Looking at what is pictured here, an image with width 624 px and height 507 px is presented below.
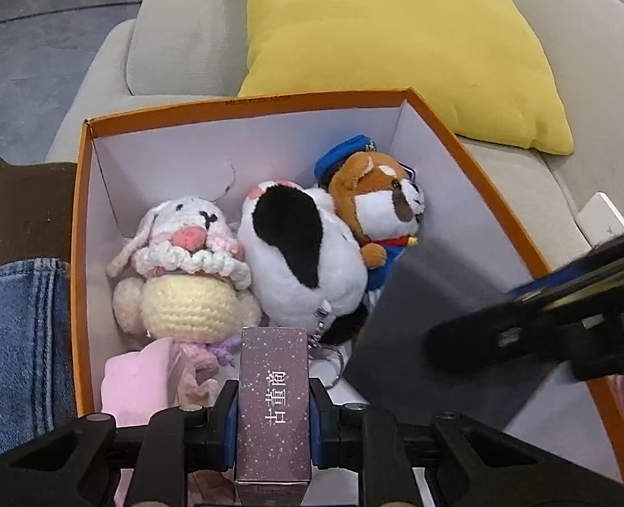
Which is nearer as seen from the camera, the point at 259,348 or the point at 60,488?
the point at 60,488

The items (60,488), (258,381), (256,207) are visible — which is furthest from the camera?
(256,207)

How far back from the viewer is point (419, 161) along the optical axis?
26.2 cm

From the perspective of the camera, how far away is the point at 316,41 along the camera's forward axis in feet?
1.273

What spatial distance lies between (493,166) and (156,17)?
47.2cm

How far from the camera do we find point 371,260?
0.234 metres

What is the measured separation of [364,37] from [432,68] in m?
0.081

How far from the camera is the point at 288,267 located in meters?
0.207

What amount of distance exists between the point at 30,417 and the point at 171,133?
0.556 ft

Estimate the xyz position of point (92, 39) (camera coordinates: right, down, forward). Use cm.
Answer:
(-81.8, -85.3, 131.1)

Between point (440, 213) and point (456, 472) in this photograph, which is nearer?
point (456, 472)

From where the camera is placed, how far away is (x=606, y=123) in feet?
1.448

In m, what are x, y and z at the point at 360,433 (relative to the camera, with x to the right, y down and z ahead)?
(0.013, 0.044, 0.097)

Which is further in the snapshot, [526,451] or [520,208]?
[520,208]

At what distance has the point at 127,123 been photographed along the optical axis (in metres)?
0.211

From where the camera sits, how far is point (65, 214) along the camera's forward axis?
0.270 metres

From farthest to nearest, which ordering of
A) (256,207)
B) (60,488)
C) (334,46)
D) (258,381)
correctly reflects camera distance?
(334,46)
(256,207)
(258,381)
(60,488)

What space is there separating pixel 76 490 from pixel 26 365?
142 millimetres

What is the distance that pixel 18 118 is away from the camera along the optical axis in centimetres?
94.6

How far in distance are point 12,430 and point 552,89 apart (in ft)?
2.095

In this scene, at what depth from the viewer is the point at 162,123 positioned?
0.221m

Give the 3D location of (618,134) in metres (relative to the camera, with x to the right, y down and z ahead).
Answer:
(0.402, -0.163, 0.425)

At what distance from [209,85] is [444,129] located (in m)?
0.337
